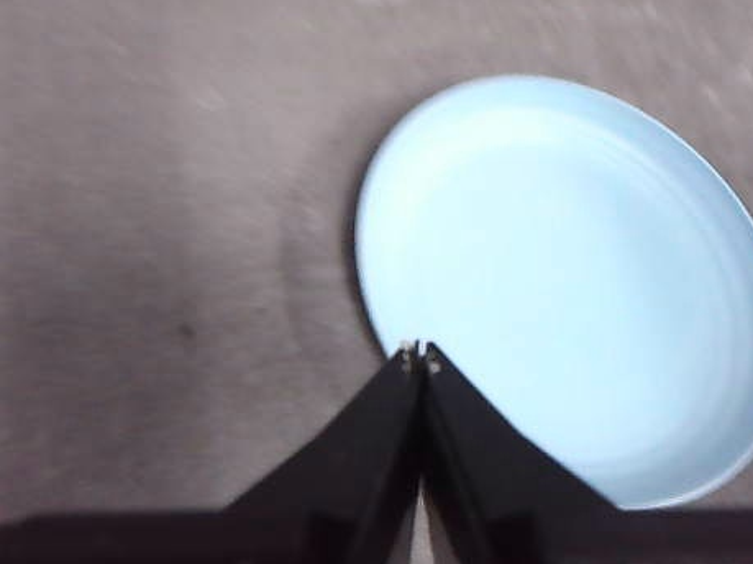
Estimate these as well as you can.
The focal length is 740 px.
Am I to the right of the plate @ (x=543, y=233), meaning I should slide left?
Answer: nope
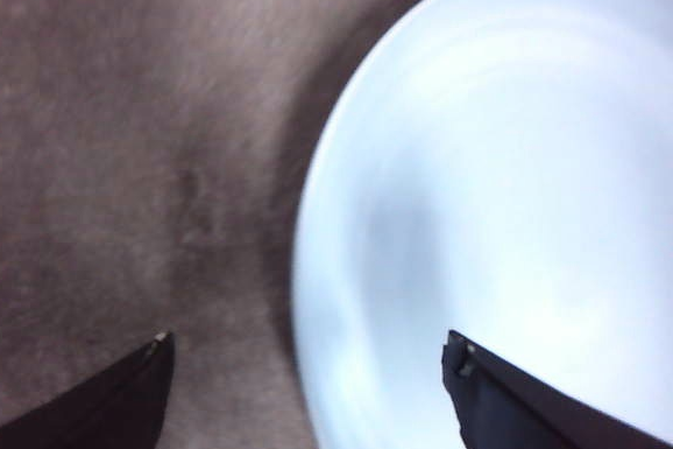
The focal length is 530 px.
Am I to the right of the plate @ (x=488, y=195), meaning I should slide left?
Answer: nope
